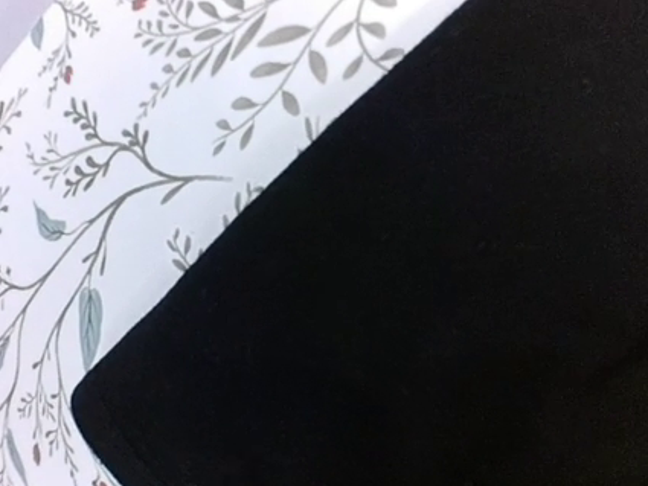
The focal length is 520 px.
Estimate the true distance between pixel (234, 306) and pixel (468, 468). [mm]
65 mm.
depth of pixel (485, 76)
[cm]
9 cm.
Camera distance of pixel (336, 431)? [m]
0.11 m.
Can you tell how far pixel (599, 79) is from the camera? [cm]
8 cm.
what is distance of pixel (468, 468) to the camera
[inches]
4 in.
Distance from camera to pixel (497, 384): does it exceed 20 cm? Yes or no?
No.
